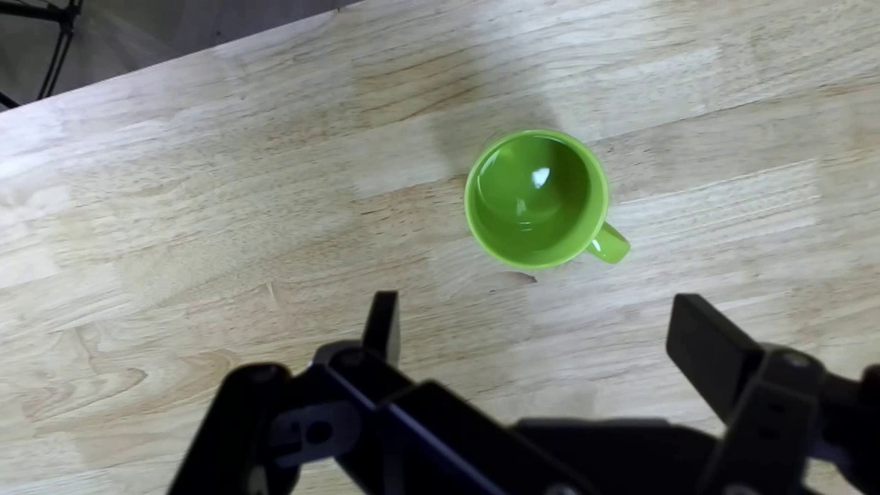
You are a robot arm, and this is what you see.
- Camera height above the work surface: 15.5 in
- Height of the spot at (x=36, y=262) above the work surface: 0.0 in
